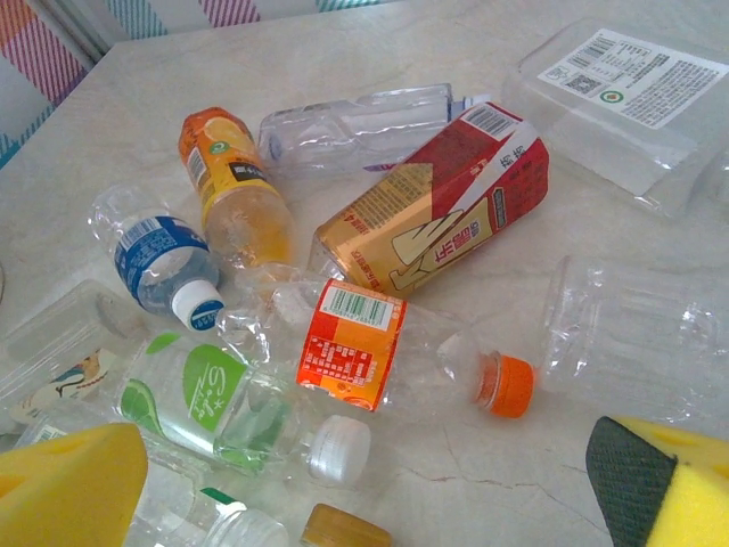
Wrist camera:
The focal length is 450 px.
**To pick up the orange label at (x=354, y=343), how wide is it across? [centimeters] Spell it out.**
four centimetres

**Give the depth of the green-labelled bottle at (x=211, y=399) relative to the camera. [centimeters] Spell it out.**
twenty-three centimetres

